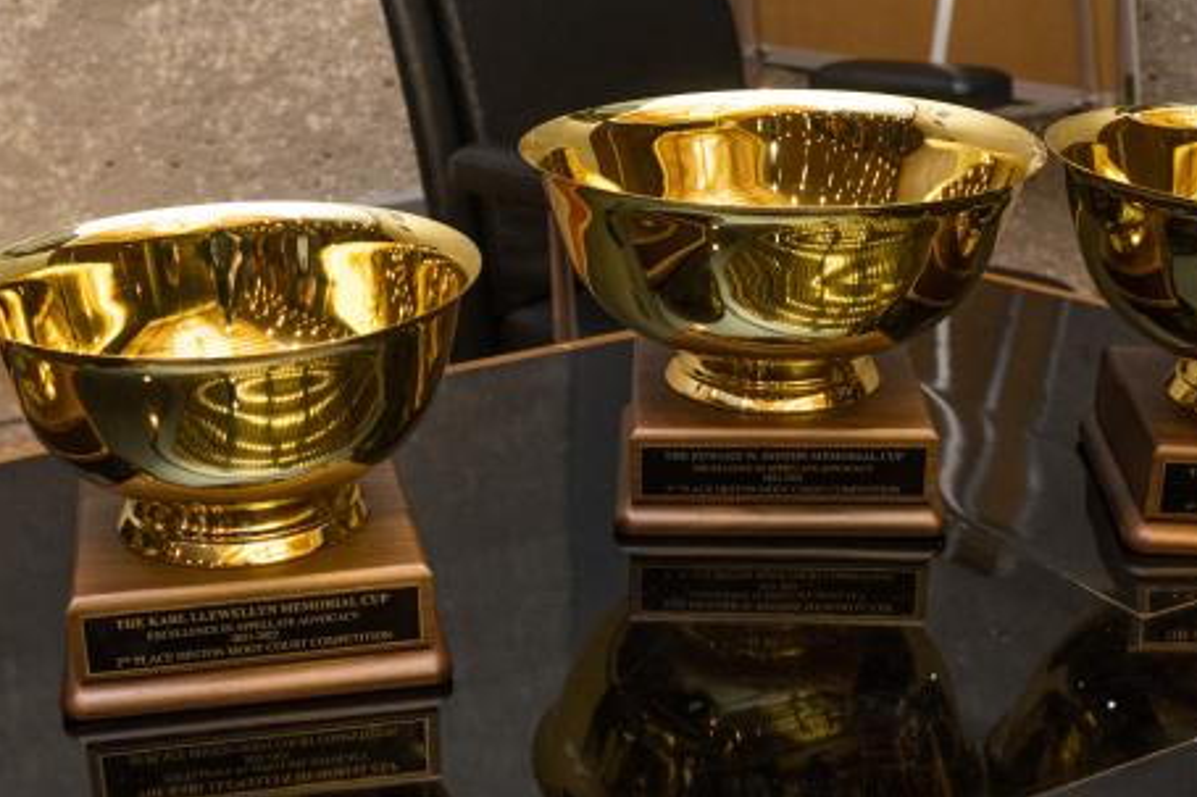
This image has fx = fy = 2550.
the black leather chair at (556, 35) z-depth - 223 cm
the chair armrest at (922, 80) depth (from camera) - 218 cm
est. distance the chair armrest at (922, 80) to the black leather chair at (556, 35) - 32 cm
